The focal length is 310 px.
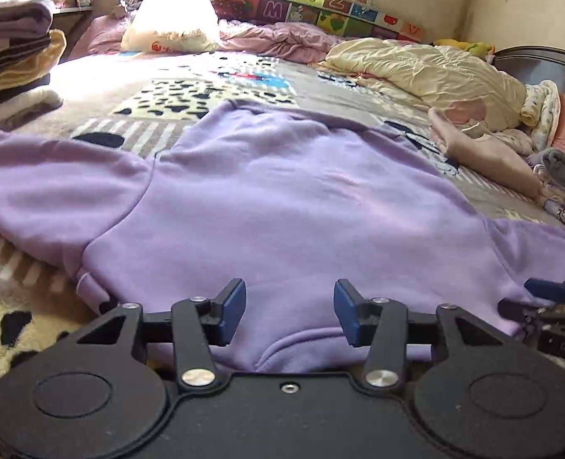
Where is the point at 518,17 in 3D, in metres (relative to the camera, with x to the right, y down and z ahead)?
(1.285, -1.139, 1.006)

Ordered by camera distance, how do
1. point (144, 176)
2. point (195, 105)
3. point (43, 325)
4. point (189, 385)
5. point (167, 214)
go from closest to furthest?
1. point (189, 385)
2. point (43, 325)
3. point (167, 214)
4. point (144, 176)
5. point (195, 105)

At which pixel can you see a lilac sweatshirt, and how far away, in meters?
(289, 196), 0.268 meters

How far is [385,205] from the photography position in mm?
295

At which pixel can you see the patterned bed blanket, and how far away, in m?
[189,100], 0.456 m

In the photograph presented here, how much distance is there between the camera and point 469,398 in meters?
0.047

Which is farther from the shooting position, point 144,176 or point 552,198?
point 552,198

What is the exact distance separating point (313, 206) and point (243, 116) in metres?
0.209

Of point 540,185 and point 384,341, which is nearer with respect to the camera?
point 384,341

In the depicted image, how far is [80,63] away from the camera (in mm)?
671

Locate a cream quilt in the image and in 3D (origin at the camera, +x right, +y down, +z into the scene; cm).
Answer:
(434, 71), at (50.9, -52.4, 85.2)

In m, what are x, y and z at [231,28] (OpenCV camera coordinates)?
(-0.233, -0.883, 1.152)

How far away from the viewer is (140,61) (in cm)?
73.5

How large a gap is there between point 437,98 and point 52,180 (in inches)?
39.54

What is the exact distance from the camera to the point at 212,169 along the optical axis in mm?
274

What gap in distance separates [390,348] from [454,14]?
225.0cm

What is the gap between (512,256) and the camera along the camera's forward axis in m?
0.265

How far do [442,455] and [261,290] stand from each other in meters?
0.149

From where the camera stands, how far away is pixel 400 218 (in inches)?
10.89

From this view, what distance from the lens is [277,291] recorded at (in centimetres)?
18.2
